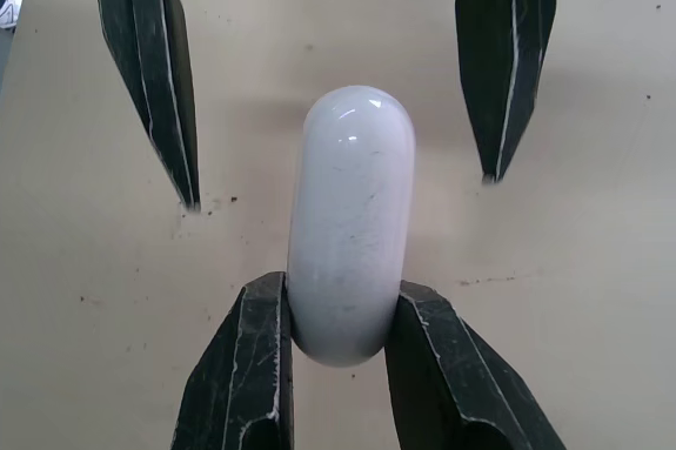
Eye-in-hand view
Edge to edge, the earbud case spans 21 millimetres.
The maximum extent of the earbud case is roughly 50 millimetres.
